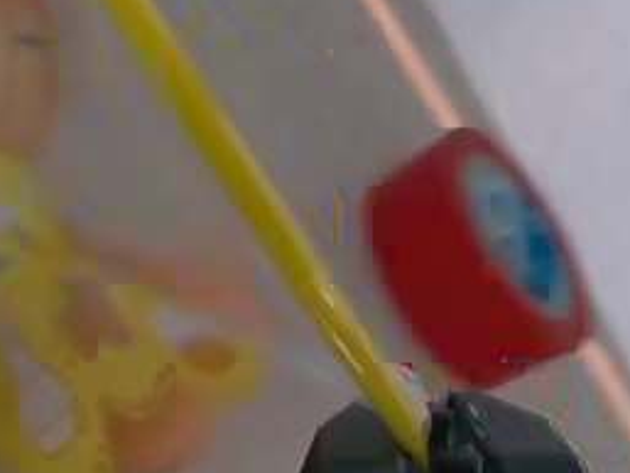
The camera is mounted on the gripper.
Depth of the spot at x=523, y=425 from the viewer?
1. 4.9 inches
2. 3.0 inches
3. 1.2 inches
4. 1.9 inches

2

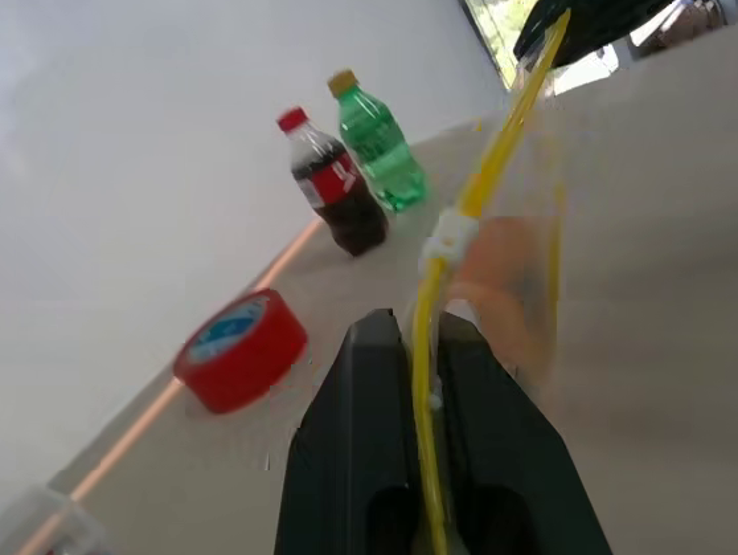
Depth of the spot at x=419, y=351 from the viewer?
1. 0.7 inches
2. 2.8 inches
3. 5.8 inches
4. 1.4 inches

2

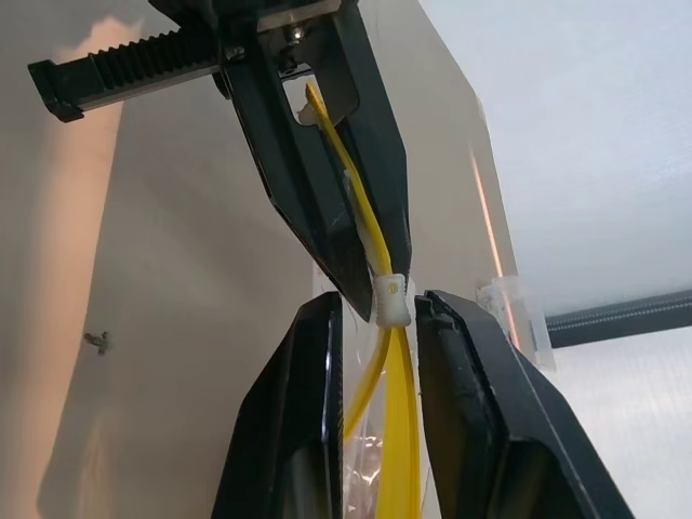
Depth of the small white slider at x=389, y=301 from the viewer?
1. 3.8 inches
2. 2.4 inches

1

